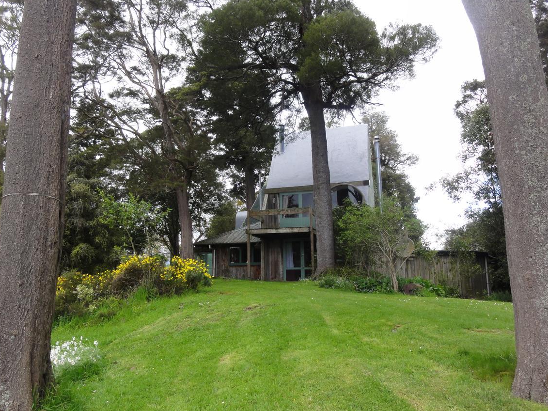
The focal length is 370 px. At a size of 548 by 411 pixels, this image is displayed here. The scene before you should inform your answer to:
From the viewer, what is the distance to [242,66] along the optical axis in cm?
1498

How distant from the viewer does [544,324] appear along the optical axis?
11.8ft

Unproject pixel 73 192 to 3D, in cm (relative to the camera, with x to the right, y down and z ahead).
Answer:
(-729, -47, 1322)

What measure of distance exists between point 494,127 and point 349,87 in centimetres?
1278

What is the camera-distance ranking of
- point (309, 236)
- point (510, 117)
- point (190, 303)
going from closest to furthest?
point (510, 117) < point (190, 303) < point (309, 236)

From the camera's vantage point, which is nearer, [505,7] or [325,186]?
[505,7]

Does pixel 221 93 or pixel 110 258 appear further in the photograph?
pixel 221 93

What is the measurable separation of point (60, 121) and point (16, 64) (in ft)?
2.85

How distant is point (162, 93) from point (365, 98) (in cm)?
952

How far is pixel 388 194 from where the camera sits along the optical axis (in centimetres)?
3054

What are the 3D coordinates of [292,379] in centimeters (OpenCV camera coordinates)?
(22, 208, 439)

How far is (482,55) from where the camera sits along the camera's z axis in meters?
4.41

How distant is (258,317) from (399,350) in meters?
2.81

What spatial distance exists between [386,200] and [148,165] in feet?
37.6

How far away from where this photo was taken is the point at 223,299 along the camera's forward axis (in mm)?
8907

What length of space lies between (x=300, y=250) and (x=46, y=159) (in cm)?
1619

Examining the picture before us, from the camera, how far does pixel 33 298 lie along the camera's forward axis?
3.94 metres

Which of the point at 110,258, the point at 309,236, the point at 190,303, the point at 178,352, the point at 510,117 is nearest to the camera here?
the point at 510,117

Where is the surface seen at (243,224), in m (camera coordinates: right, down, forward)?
(-2.06, 1.29, 24.68)

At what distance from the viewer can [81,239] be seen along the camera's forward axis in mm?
13231

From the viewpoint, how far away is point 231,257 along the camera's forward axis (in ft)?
74.9

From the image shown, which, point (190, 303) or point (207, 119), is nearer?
point (190, 303)

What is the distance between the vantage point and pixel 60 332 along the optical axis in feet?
25.2
